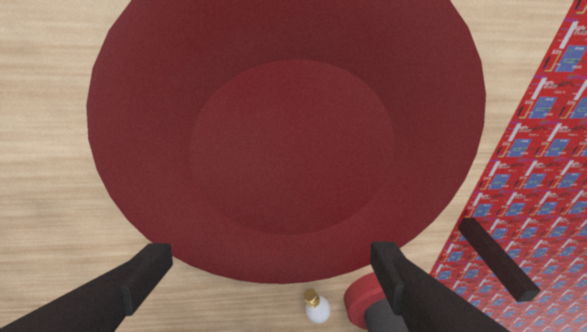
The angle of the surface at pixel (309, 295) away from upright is 0°.
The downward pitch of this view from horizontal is 56°.
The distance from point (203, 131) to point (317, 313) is 21.2 centimeters.
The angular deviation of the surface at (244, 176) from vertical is 90°.
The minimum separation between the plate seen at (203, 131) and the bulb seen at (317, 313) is 2.5 centimeters.
